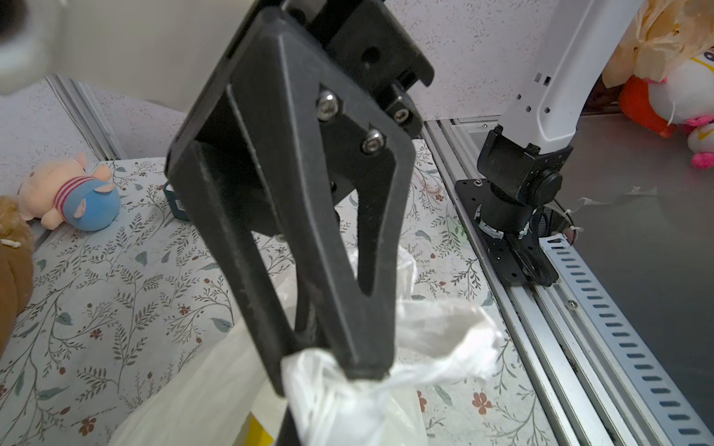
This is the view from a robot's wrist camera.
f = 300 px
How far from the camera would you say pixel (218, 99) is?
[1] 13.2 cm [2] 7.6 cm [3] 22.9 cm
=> 2
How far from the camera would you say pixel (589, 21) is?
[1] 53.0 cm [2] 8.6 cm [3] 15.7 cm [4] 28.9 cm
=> 4
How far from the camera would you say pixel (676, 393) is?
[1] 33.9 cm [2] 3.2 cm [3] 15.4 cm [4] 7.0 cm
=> 1
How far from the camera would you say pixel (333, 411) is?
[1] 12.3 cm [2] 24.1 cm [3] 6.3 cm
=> 3
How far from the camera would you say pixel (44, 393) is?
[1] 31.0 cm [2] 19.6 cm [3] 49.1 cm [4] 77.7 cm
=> 1
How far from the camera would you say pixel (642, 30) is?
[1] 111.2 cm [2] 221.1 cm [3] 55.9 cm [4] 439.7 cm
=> 3
